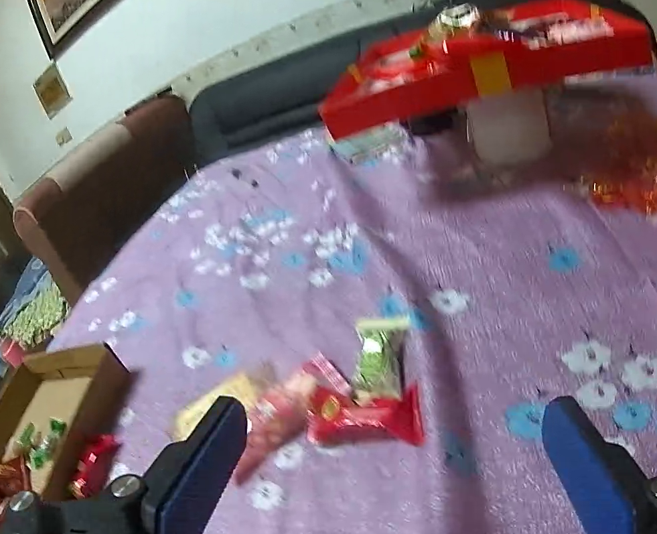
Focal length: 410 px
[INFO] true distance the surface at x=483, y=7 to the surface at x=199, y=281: 52.3 in
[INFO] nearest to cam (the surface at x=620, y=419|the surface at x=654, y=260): the surface at x=620, y=419
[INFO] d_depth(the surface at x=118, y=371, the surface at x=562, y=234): 3.2 in
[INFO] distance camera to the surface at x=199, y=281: 17.0 in
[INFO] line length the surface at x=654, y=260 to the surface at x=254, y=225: 16.4 in
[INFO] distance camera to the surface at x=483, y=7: 45.1 in
